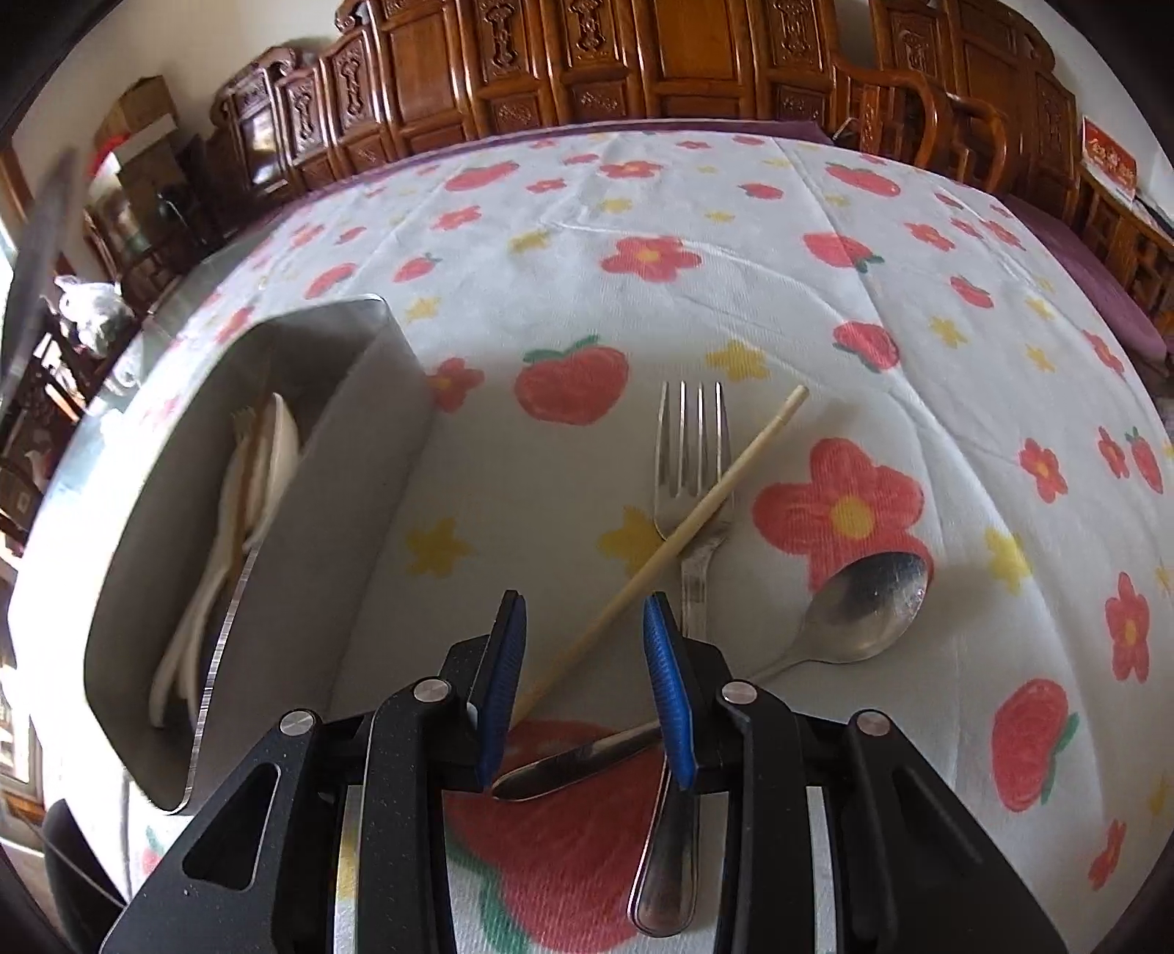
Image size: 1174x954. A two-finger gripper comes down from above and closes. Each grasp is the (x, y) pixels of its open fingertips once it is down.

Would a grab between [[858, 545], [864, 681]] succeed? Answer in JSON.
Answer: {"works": true}

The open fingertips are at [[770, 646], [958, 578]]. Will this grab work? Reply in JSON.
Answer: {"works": false, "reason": "slips"}

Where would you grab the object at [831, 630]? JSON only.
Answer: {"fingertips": [[820, 545], [901, 676]]}

